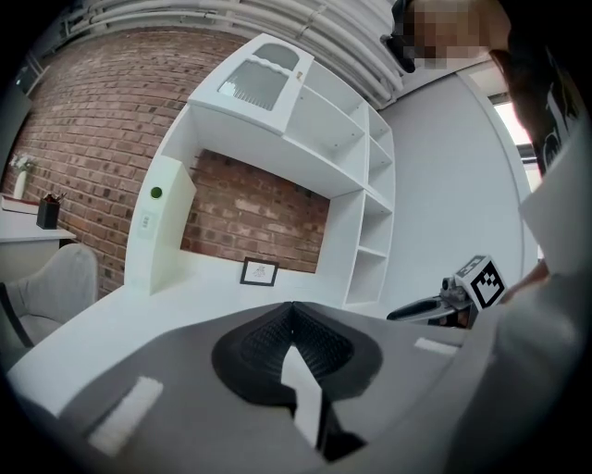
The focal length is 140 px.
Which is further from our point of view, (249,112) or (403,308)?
(249,112)

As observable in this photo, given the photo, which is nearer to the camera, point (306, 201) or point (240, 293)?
point (240, 293)

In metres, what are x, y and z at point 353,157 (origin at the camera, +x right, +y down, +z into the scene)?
(0.315, -0.393, 0.634)

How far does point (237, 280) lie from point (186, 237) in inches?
11.37

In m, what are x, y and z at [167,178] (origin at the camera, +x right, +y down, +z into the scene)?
(-0.276, -0.123, 0.235)

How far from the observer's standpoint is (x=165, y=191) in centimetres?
23.5

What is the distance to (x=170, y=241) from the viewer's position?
12.77 inches

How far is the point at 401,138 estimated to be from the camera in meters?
0.997

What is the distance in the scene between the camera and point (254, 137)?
1.285 ft

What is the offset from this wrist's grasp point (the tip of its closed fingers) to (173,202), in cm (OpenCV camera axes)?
(-30.1, -13.1, 16.7)

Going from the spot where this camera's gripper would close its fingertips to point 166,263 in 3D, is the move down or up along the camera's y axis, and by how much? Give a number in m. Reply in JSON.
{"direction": "down", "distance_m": 0.033}

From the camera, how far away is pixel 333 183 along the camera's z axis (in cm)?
59.0

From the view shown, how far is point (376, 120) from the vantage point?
2.358 feet

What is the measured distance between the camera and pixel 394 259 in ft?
3.025

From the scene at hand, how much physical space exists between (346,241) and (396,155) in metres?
1.174

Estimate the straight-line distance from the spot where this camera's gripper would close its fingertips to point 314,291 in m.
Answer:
0.614

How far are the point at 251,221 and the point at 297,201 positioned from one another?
0.277 metres

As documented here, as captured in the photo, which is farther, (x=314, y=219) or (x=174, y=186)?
(x=314, y=219)

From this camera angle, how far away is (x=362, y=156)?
586 millimetres

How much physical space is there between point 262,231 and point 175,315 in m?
0.502

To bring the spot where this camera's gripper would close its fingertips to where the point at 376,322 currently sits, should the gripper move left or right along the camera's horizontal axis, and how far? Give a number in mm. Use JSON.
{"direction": "right", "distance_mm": 35}

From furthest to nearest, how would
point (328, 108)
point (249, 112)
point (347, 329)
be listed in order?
point (328, 108), point (249, 112), point (347, 329)

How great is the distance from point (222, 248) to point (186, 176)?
0.359m

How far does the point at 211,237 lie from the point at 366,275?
2.723ft

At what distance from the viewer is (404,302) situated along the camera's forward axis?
2.532ft

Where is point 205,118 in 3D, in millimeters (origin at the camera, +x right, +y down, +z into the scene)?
(-263, -352, 308)

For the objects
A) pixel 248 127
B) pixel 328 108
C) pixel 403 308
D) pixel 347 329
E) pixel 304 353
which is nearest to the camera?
pixel 347 329
